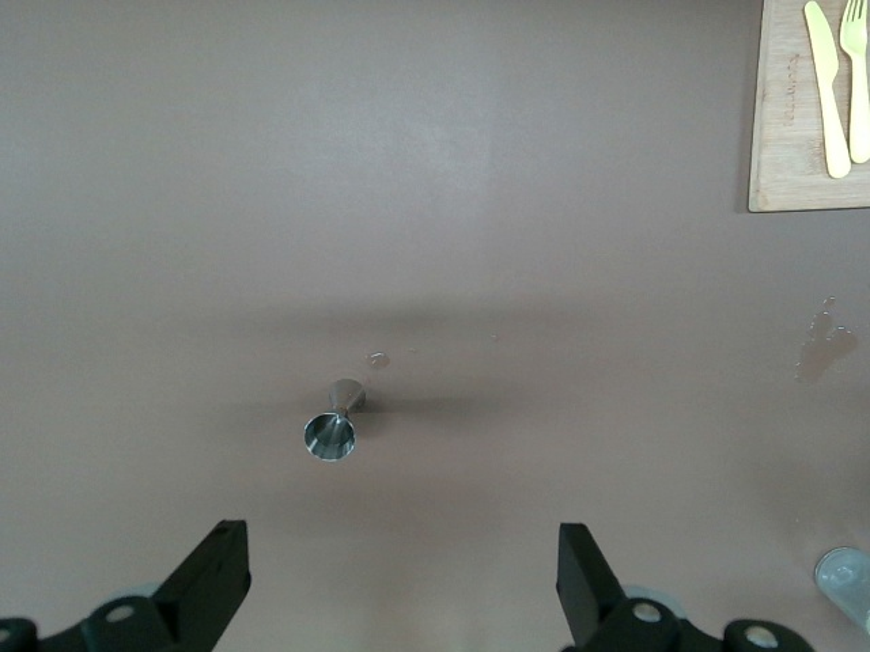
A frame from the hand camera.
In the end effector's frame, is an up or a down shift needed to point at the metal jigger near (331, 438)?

Down.

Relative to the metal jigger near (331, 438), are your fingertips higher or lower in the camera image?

Lower.

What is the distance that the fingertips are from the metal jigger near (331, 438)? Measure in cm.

35 cm.

